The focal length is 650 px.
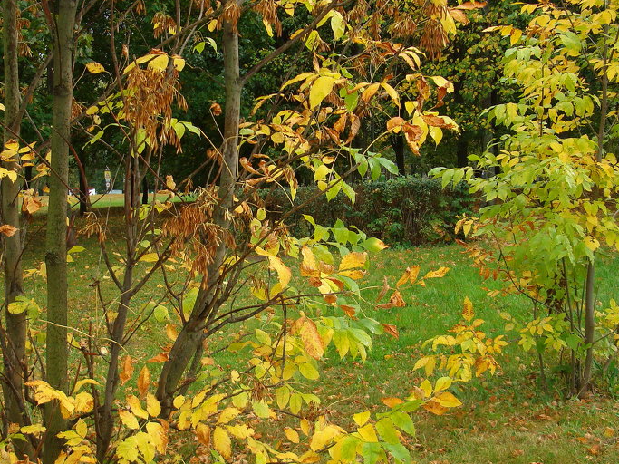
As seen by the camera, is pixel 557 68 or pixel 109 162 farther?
pixel 109 162

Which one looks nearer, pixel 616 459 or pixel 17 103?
pixel 17 103

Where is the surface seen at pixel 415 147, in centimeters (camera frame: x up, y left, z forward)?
(27, -34, 218)

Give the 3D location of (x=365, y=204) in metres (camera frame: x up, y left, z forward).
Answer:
(0.58, -1.19, 14.24)

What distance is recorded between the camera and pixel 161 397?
2.82 metres

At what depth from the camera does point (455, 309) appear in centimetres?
838

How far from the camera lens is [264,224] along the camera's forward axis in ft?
10.00

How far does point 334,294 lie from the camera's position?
7.74 ft

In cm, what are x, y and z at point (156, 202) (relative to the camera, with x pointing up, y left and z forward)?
(12, 63, 265)

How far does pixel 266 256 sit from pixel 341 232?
0.40m

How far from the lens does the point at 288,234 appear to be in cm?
248

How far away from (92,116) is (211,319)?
1.16m

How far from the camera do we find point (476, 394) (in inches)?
233

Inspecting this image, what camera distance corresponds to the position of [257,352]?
9.48 ft

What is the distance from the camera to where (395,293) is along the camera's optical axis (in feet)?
8.10

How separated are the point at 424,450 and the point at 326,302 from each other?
3090 mm

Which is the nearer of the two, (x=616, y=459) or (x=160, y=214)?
(x=160, y=214)

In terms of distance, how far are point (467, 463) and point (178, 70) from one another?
351cm

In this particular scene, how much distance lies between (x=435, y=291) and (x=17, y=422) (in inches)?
282

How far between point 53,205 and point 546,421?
4270mm

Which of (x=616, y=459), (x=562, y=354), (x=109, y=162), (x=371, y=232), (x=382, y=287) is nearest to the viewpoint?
(x=382, y=287)

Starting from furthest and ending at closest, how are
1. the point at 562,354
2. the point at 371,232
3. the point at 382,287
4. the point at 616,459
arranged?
the point at 371,232 → the point at 562,354 → the point at 616,459 → the point at 382,287

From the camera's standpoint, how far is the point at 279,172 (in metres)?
2.55
